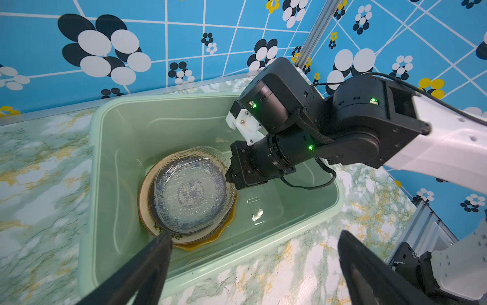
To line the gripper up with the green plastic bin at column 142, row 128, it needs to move 196 millimetres left.
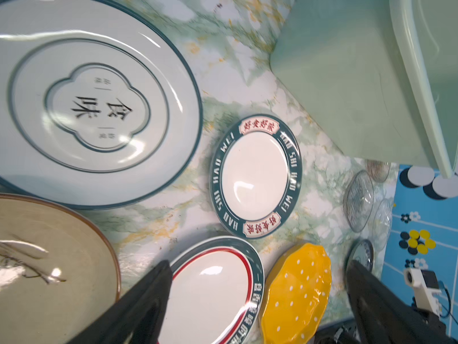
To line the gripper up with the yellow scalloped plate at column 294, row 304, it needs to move 79 millimetres right.
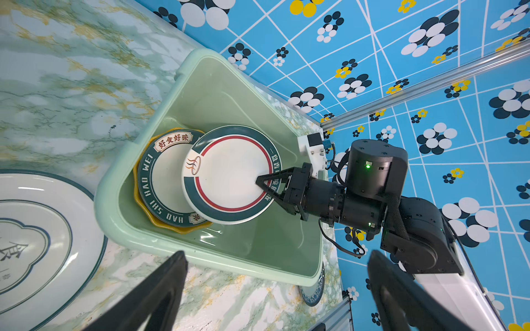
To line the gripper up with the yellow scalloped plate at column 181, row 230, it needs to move 174 millimetres left.
